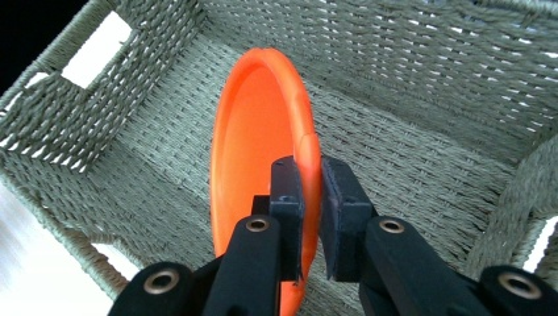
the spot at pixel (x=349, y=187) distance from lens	8.0 centimetres
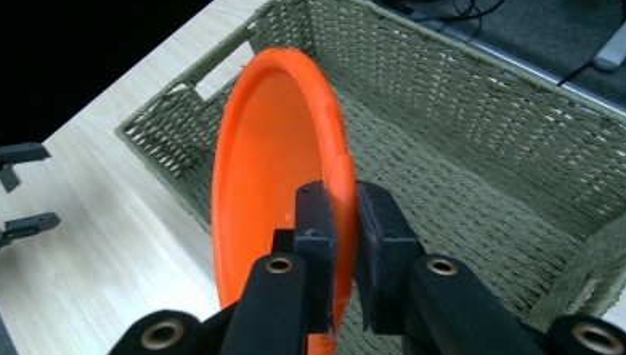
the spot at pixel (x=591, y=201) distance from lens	32.2 centimetres
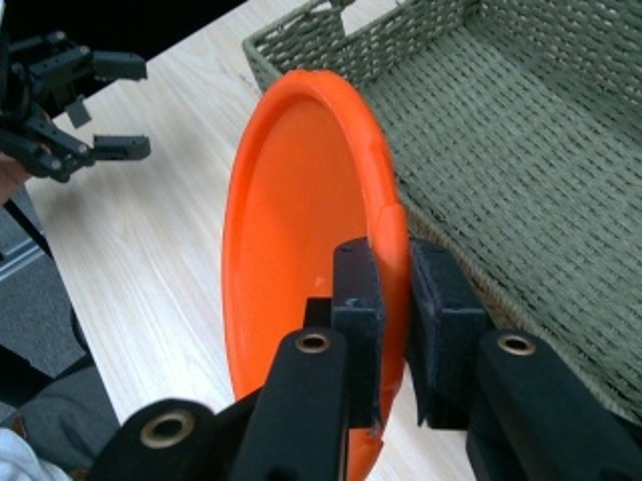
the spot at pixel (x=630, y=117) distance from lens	36.6 centimetres
